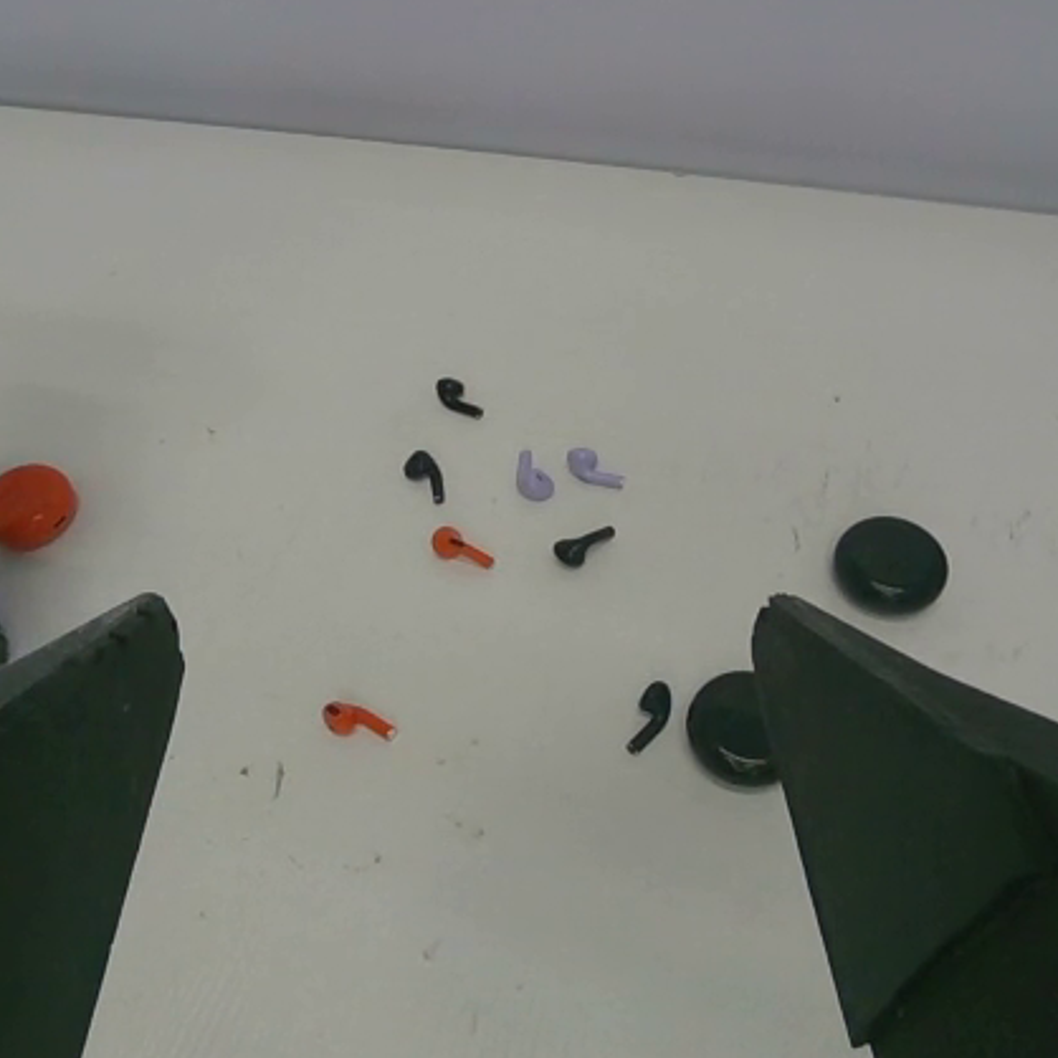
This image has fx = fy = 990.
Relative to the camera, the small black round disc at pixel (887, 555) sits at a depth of 17.5 in.
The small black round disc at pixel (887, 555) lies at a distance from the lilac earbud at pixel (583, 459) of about 6.0 in.
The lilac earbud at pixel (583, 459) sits 20.0 in from the camera.
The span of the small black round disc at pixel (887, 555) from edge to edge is 1.9 in.
